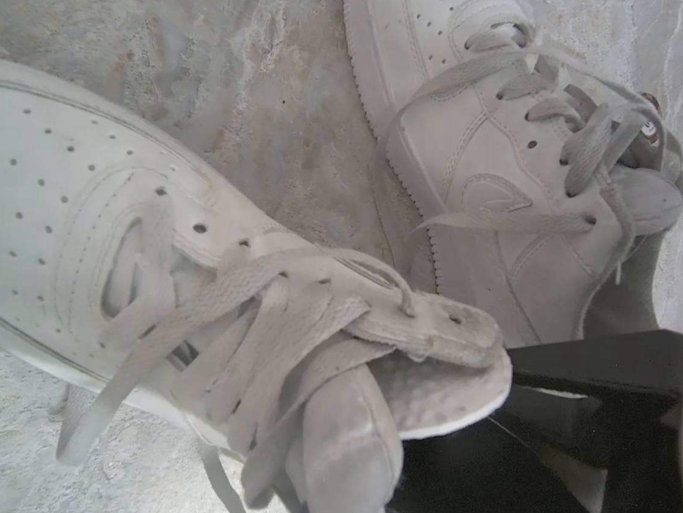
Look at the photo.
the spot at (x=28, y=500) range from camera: 166 millimeters
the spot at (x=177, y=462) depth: 192 millimeters
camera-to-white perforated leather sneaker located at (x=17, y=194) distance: 138 millimeters
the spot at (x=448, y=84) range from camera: 206 millimeters
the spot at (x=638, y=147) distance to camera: 170 millimeters
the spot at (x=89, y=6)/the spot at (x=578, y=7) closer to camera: the spot at (x=89, y=6)
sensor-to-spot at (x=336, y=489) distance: 78 millimeters
